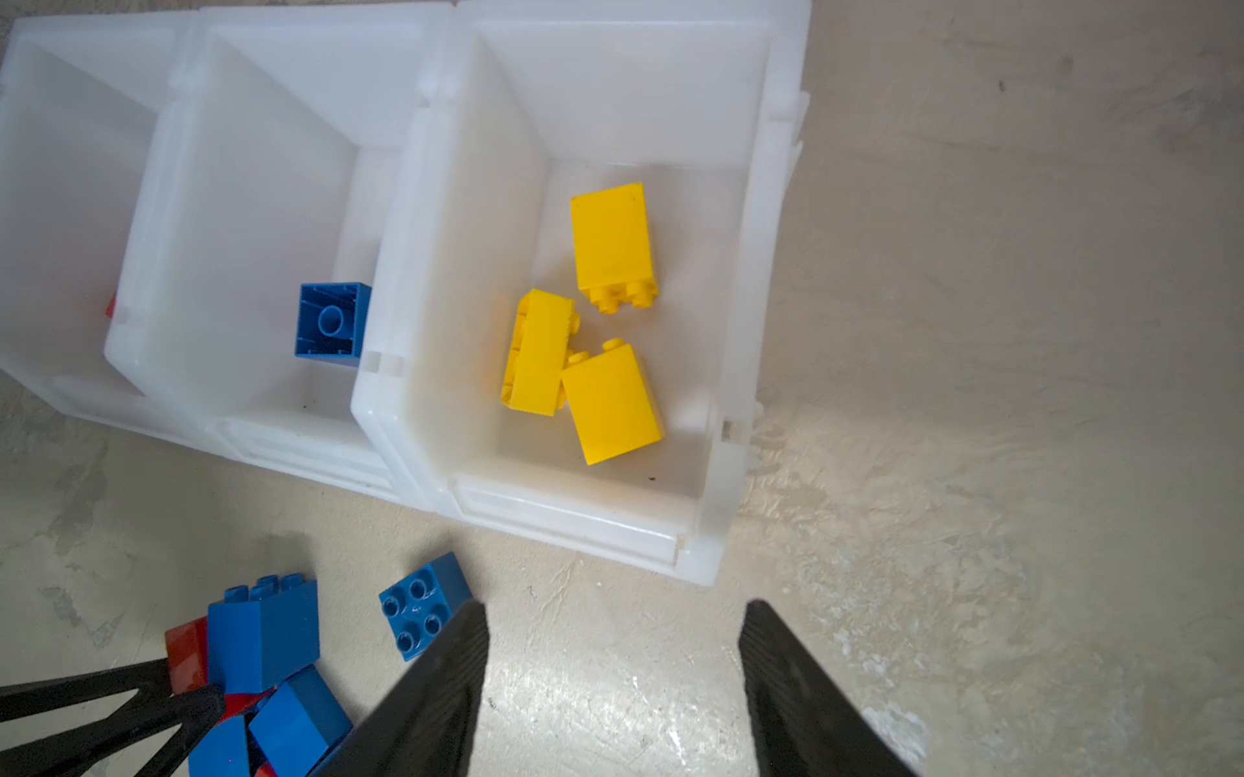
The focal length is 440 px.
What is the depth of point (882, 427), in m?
0.188
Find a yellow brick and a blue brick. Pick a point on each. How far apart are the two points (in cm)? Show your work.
Yellow brick: at (606, 214), depth: about 18.5 cm
Blue brick: at (265, 619), depth: about 21.5 cm
Gap in the image plane: about 24.3 cm
Depth gap = 21.5 - 18.5 = 3.0 cm
Distance = sqrt(gap in the image plane^2 + depth gap^2) = sqrt(24.3^2 + 3.0^2) = 24.5 cm
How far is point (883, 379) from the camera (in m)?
0.190
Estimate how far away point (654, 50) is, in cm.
14.8
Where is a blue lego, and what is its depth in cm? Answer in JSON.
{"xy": [421, 603], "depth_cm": 20.7}
